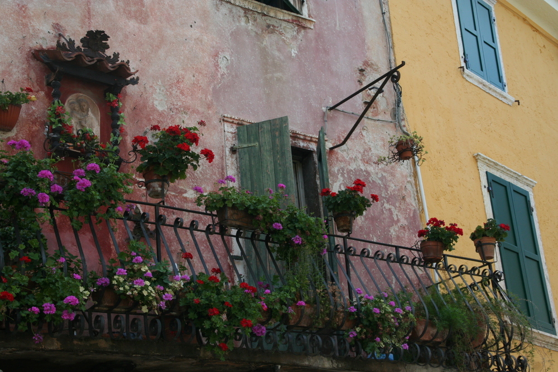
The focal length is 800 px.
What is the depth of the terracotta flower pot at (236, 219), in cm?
648.8
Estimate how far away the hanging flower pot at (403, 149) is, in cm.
841.4
